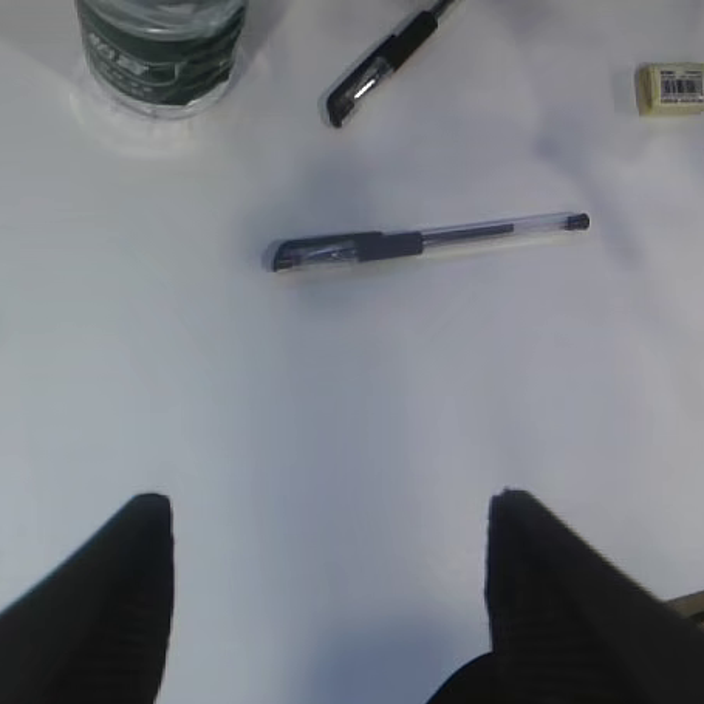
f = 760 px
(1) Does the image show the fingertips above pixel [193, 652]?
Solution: yes
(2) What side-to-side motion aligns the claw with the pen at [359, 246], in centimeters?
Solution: right 1.4
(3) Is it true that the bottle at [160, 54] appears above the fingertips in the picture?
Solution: yes
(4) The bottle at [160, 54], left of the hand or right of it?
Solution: left
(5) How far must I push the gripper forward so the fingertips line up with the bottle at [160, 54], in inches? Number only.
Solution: 6.7
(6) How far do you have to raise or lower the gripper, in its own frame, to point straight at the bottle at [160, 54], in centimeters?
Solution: up 7.2
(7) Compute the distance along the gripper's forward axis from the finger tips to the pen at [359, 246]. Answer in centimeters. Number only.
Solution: 22.5
